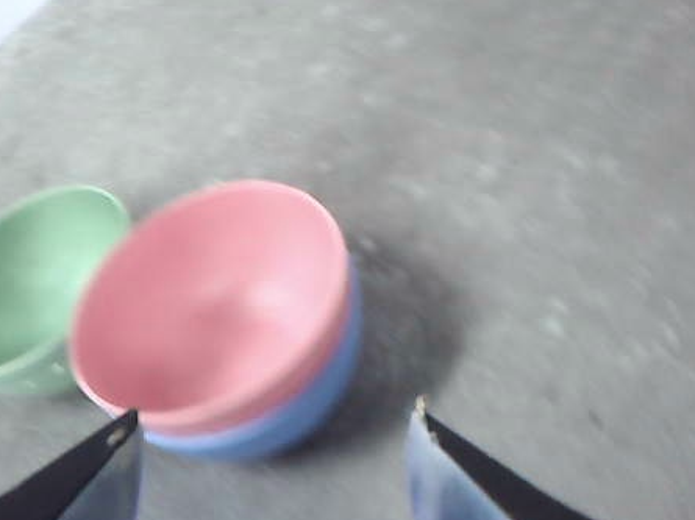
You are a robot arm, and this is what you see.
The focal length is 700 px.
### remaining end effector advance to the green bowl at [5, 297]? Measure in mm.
351 mm

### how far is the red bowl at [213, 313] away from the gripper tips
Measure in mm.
282 mm

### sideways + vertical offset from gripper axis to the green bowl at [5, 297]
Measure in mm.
191 mm left; 113 mm down

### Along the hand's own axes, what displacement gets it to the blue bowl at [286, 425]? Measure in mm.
5 mm right; 93 mm down; 149 mm forward

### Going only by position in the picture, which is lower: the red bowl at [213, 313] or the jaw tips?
the jaw tips

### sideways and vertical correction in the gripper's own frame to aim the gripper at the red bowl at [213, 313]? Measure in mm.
36 mm left; 89 mm down

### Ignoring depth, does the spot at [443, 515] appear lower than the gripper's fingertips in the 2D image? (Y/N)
Y

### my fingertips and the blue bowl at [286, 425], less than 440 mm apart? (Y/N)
Y

